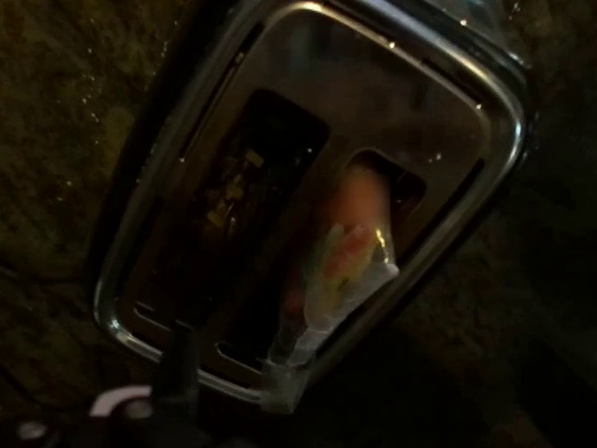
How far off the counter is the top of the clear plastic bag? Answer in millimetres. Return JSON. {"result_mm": 211}
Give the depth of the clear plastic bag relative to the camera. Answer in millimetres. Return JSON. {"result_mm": 253}
